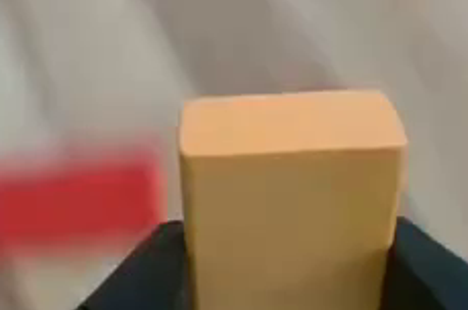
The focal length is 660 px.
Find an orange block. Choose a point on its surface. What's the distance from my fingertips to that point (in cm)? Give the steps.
Where the fingertips would meet: pixel (278, 249), depth: about 10.9 cm
Orange block: pixel (293, 156), depth: about 8.1 cm
Ahead = object depth - fingertip depth = 8.1 - 10.9 = -2.8 cm
Right of the fingertips: about -0.1 cm
Down from the fingertips: about -1.6 cm
Distance = sqrt(ahead^2 + right^2 + down^2) = sqrt((-2.8)^2 + (-0.1)^2 + (-1.6)^2) = 3.2 cm
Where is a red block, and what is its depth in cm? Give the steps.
Pixel: (80, 198)
Edge pixels: (64, 157), (74, 244)
Span in the image = sqrt((74 - 64)^2 + (244 - 157)^2) = 88 px
Actual span: about 3.0 cm
Distance from the camera = focal length * actual span / span in the image = 660 * 3.0 / 88 = 22.5 cm
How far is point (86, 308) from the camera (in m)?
0.075
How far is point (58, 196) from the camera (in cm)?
22.5
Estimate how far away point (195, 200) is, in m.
0.085
